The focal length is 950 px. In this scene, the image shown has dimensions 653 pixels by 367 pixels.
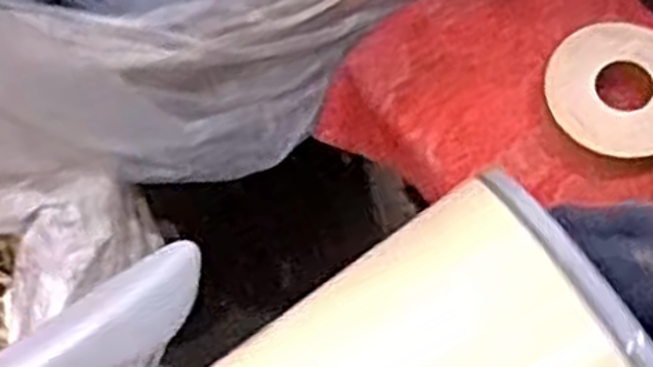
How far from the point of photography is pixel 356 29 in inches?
26.58

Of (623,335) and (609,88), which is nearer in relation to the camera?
(623,335)

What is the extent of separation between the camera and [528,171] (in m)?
0.610

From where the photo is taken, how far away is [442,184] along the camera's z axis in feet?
2.042

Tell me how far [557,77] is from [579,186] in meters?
0.072

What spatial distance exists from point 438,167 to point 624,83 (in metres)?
0.132

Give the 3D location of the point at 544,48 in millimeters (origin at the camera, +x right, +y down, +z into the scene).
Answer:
(148, -92, 634)

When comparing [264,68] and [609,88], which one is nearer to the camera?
[609,88]

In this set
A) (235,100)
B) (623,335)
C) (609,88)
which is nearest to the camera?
(623,335)

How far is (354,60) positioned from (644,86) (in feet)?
0.650

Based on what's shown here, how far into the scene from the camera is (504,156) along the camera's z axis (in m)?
0.612

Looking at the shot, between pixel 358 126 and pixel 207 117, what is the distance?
101 millimetres

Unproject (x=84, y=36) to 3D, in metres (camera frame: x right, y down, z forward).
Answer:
(-0.151, -0.093, 0.623)

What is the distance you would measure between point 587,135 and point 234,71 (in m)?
0.242

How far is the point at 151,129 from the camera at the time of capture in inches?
24.88

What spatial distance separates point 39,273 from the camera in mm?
572

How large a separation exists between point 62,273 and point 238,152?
0.150 metres

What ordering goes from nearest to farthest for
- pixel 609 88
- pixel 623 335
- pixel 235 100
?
pixel 623 335, pixel 609 88, pixel 235 100

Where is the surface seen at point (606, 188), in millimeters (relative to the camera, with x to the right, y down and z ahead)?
(180, 3, 598)

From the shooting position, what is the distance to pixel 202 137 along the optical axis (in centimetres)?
65.5

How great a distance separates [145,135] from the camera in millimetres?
631

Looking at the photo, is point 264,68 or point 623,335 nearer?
point 623,335

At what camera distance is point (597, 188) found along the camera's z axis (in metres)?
0.599
